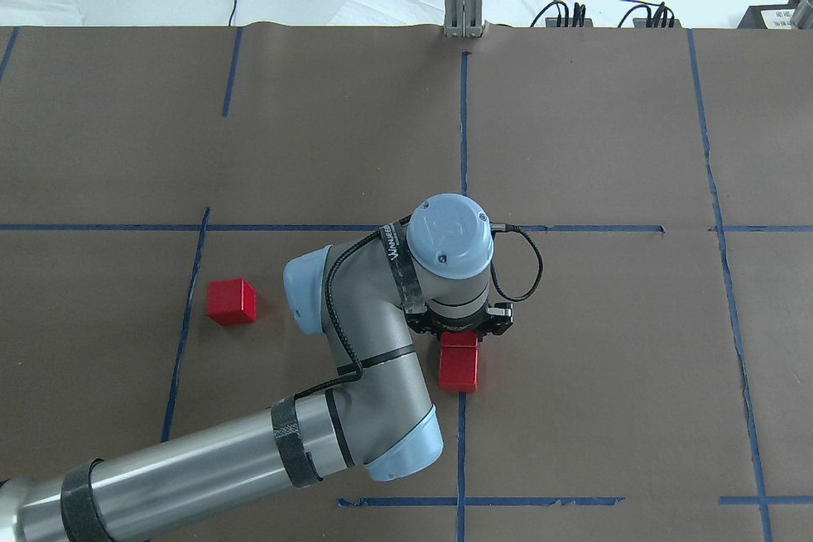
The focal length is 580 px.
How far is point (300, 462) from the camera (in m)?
0.50
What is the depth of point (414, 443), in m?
0.52
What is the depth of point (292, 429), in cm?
49.8
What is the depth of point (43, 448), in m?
0.77
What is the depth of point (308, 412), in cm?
50.7
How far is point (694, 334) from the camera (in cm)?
84.0
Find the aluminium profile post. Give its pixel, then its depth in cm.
(463, 18), 99.3 cm
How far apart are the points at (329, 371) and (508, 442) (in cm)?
27.0
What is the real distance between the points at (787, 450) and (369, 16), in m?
1.10
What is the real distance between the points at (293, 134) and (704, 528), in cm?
84.9
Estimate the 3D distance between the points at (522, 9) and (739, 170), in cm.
57.1
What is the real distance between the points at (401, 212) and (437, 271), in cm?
40.4
